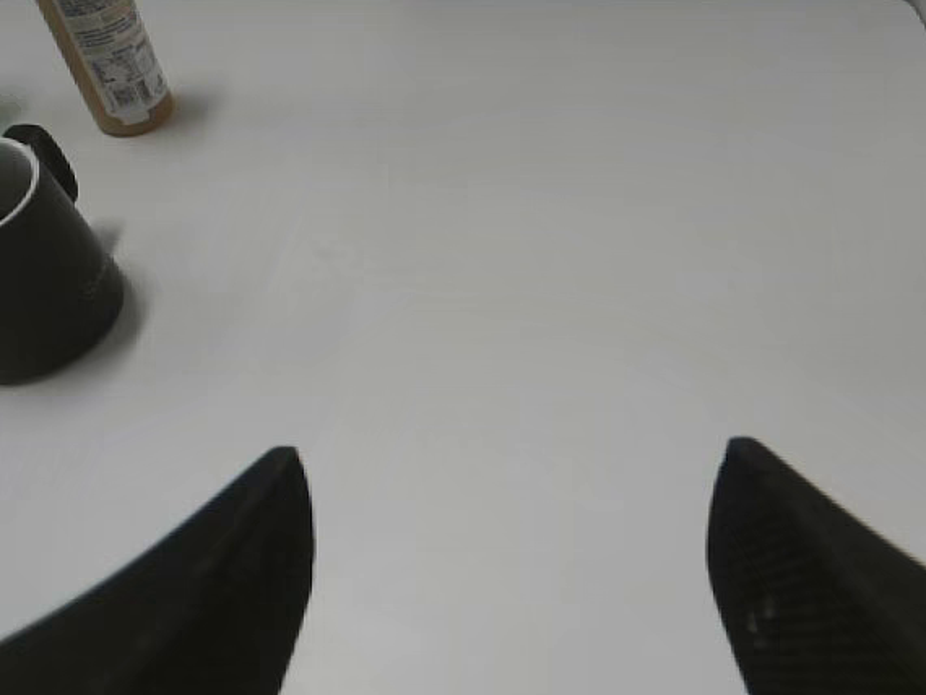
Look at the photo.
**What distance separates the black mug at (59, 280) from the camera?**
0.373m

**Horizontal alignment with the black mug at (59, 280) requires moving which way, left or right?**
Left

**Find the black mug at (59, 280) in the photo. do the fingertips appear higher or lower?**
Lower

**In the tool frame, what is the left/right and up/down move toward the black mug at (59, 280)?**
Left 0.207m, down 0.056m

